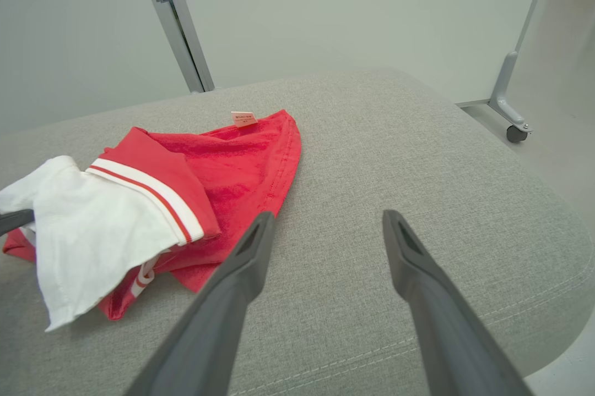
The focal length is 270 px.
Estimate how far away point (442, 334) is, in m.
0.06
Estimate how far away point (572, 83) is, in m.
1.23
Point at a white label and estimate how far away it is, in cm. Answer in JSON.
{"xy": [243, 117], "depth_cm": 32.3}
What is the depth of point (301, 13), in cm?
71.7
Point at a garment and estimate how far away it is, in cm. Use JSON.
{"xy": [211, 177], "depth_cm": 28.5}
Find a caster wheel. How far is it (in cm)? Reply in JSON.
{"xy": [515, 135], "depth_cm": 94.7}
